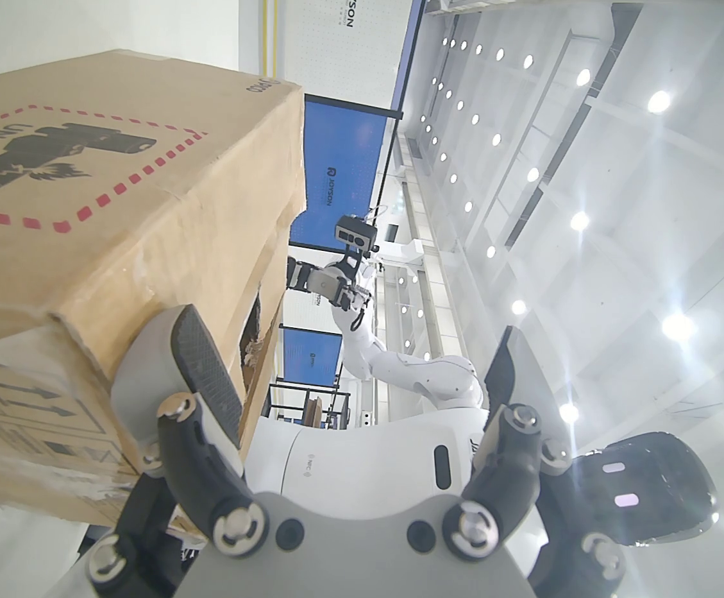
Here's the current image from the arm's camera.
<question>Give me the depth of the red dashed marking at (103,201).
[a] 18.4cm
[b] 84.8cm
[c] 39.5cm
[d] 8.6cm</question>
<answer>[d]</answer>
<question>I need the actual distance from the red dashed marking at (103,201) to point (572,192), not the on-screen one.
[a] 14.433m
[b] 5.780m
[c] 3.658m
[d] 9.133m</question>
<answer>[b]</answer>
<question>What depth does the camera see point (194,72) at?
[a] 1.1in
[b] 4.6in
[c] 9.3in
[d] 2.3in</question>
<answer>[c]</answer>
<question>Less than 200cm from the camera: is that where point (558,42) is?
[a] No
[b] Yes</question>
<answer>[a]</answer>
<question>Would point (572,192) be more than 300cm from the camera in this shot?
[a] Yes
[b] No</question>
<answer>[a]</answer>
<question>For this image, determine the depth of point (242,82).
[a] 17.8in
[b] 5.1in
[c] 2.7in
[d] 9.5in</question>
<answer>[d]</answer>
